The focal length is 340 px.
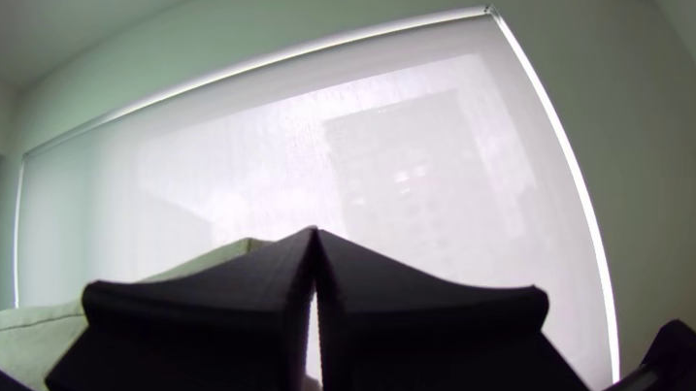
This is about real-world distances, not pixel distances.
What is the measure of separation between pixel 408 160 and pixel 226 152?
1.475ft

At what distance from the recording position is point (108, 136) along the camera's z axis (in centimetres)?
87.0

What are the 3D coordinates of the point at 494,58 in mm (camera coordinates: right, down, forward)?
(412, -358, 797)

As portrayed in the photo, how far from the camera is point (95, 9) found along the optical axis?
0.840m

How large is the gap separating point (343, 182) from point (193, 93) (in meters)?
0.522

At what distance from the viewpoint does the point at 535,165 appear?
71.7cm

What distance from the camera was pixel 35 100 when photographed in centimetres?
97.9

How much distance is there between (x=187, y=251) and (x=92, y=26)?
1.012 meters

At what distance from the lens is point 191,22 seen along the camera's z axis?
937 millimetres

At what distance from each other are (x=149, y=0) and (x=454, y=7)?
1065 mm

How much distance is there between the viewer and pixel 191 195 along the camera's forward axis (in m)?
0.786

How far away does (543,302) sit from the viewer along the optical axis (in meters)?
0.043

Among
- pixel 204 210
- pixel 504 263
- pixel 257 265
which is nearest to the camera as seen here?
pixel 257 265

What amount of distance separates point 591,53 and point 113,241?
1.529m

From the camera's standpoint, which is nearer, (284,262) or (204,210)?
(284,262)

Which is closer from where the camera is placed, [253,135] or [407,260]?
[407,260]

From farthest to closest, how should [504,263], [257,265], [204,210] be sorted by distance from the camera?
[204,210] > [504,263] > [257,265]

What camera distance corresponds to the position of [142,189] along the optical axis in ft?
2.644

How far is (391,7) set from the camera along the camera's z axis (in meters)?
0.857

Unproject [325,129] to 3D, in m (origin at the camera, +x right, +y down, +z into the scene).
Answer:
(-0.053, -0.159, 0.792)

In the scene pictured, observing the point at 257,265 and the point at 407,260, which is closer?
the point at 257,265

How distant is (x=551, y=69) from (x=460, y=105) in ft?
1.050

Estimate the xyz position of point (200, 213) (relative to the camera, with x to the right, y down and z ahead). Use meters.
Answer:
(-0.362, 0.053, 0.771)
